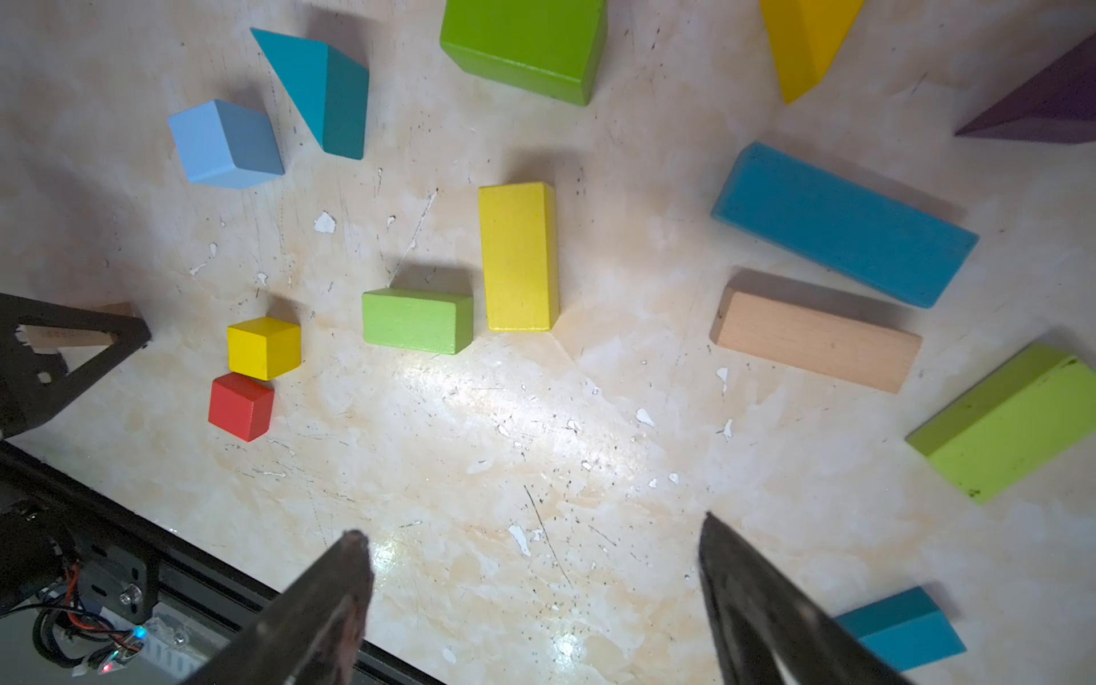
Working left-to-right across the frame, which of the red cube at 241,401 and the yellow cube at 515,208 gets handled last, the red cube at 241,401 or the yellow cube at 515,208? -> the yellow cube
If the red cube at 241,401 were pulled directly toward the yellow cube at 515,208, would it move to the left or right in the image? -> right
